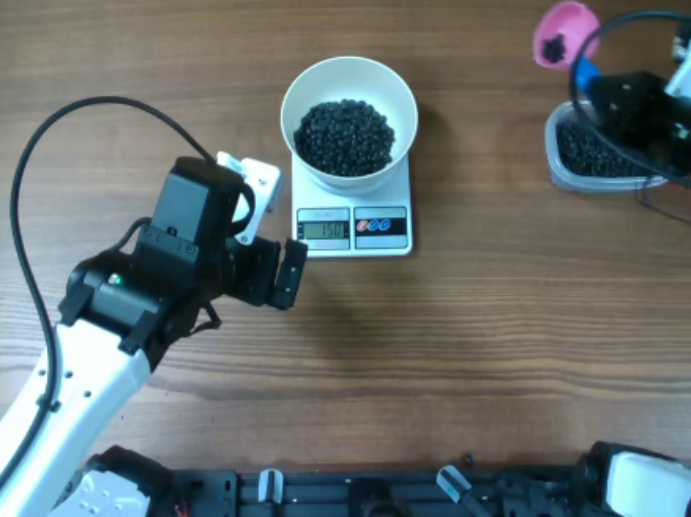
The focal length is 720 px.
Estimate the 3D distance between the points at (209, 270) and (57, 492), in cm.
20.4
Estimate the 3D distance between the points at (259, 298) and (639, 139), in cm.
38.4
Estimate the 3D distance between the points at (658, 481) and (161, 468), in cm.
45.4
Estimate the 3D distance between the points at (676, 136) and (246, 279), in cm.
40.6
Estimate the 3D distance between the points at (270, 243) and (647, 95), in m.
0.36
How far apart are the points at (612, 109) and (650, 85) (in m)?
0.09
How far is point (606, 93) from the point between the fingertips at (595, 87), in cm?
1.5
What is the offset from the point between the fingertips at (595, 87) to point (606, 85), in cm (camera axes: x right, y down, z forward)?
0.2, 0.3, -2.5
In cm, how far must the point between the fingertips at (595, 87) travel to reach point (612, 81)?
3.2
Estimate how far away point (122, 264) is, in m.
0.52
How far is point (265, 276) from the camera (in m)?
0.67
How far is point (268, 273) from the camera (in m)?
0.67
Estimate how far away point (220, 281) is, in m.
0.61
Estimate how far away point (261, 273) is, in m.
0.67
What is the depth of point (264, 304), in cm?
67.8
